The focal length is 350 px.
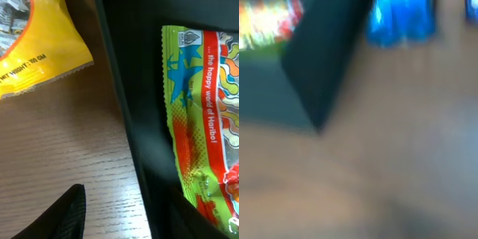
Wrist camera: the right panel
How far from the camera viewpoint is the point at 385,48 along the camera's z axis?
0.287 meters

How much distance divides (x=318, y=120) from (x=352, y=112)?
0.083 feet

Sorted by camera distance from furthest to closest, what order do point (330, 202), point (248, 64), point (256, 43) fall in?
point (256, 43) > point (330, 202) > point (248, 64)

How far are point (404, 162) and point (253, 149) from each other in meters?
0.109

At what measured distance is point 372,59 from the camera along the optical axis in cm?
28.3

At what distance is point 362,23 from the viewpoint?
0.310 meters

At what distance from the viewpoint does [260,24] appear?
0.287 m

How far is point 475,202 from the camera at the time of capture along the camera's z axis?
0.205 meters

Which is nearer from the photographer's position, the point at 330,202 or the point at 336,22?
the point at 330,202

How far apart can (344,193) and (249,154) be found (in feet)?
0.261

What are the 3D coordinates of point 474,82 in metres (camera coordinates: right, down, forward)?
(0.082, -0.027, 0.252)

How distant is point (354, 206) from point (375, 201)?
0.043ft

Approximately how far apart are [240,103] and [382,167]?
0.109 meters

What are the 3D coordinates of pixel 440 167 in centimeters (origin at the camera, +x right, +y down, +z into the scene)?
(5.1, 3.0, 22.1)

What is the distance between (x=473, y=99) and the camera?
0.245 meters

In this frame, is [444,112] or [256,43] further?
[256,43]

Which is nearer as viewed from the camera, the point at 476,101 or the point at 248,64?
the point at 248,64

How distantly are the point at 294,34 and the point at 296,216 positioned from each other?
4.40 inches

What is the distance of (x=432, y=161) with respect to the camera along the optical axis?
22.5 centimetres

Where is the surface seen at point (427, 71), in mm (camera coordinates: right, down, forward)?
(52, -36, 266)

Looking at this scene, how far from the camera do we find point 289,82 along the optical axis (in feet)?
0.674

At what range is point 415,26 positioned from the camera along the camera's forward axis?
0.885 feet

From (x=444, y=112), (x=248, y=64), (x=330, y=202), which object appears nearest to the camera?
(x=248, y=64)
